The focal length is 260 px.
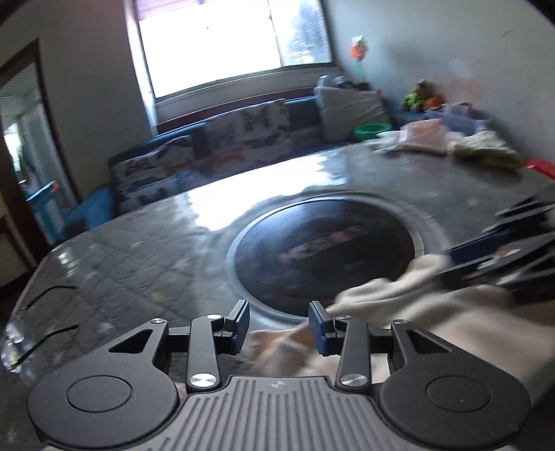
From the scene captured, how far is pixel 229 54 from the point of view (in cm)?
205.8

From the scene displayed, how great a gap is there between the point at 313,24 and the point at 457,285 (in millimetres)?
3139

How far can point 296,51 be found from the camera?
2219 millimetres

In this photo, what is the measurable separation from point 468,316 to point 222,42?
2862mm

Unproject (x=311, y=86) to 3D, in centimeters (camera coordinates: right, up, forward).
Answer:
(32.9, 164.2, 230.0)

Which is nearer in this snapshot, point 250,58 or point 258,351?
point 258,351

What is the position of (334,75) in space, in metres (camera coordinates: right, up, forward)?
(0.611, 1.866, 2.357)

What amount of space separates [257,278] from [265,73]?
260.7 centimetres

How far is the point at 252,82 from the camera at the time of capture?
215.2cm

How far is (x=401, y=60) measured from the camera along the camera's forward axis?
1.562 m

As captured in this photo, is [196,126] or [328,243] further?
[196,126]

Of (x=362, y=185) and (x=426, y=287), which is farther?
(x=362, y=185)

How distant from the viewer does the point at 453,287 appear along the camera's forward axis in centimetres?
19.2

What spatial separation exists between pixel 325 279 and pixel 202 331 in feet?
0.583

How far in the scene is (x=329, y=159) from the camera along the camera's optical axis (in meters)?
0.541

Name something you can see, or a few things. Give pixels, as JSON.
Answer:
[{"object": "green bowl", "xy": [370, 130]}, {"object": "black cable", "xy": [49, 335]}]

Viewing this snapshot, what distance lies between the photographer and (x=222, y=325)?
4.33 inches

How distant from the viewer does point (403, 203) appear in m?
0.340
